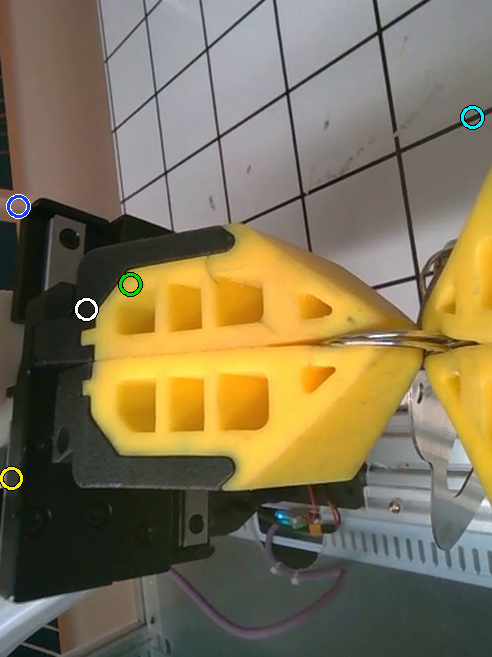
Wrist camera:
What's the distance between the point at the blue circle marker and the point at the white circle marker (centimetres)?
63.9 cm
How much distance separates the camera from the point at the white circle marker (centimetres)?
11.1 cm
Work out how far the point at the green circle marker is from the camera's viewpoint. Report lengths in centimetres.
10.7 cm
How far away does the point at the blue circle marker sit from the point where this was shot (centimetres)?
67.2 cm
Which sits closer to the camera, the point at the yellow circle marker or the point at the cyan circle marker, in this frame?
the point at the yellow circle marker
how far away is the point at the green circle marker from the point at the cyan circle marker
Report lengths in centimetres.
33.4 cm
